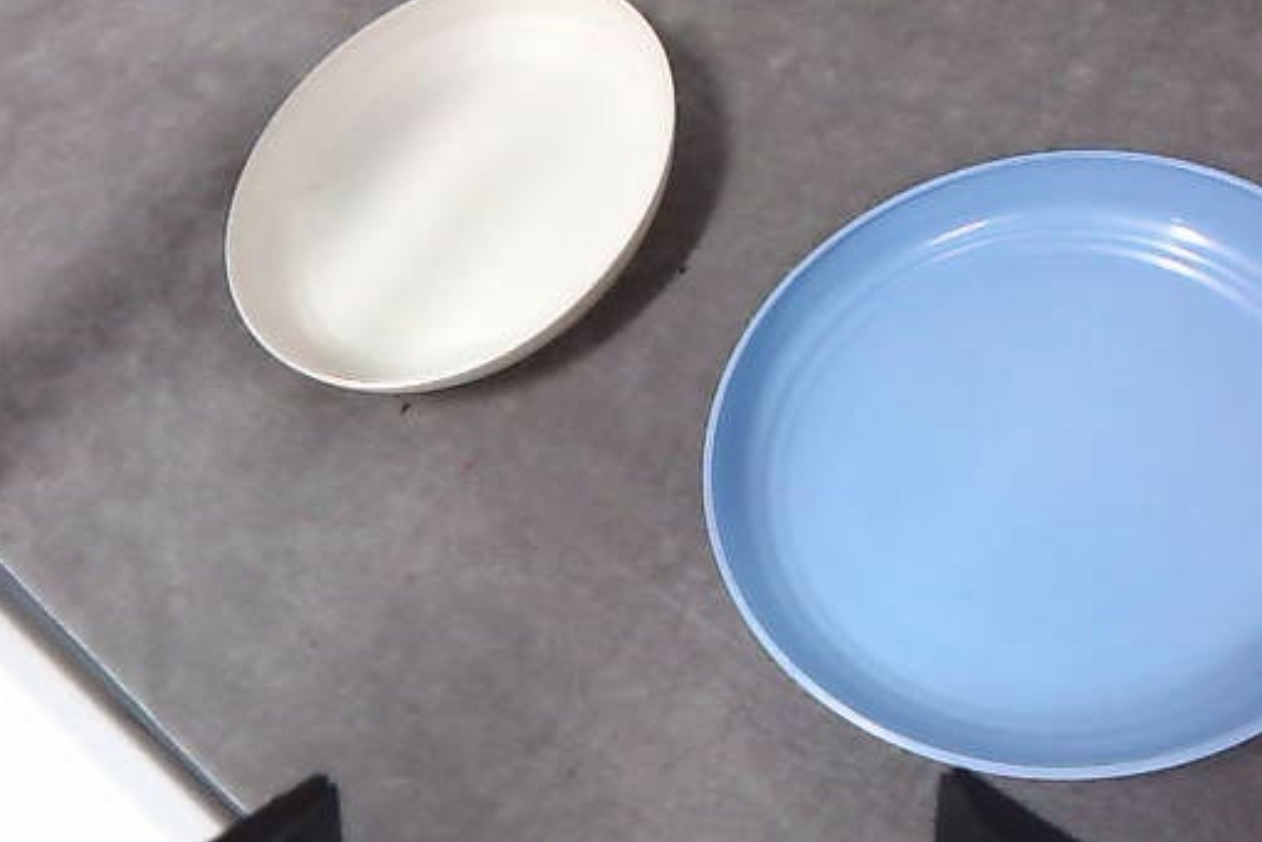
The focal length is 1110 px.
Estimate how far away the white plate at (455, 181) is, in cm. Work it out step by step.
Real size ≈ 19.9 cm
Opposite edges: (280, 358), (631, 7)
Size in the image = √((631 - 280)² + (358 - 7)²) = 496 px
Distance = focal length · real size / size in the image = 1110 · 19.9 / 496 = 44.5 cm
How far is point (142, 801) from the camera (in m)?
0.406
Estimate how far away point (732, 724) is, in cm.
34.8
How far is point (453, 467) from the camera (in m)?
0.421
